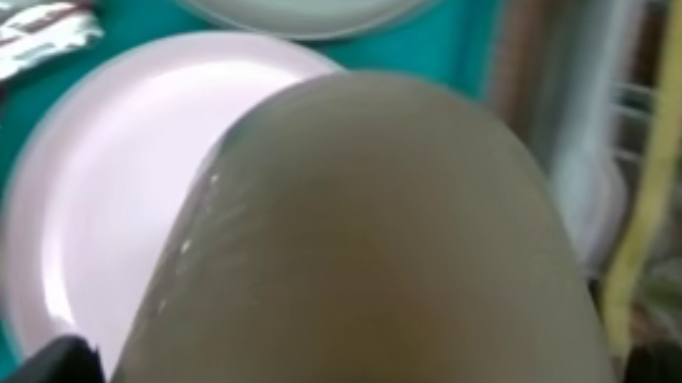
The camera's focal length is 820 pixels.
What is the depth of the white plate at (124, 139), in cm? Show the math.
True size ≈ 15.9 cm
Opposite edges: (11, 331), (236, 34)
Size in the image = √((236 − 11)² + (331 − 34)²) = 373 px
Distance from the camera = focal length × true size ÷ size in the image = 820 × 15.9 ÷ 373 = 35.0 cm
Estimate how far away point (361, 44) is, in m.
0.375
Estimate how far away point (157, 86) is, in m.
0.361
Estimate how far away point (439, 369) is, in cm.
6.8
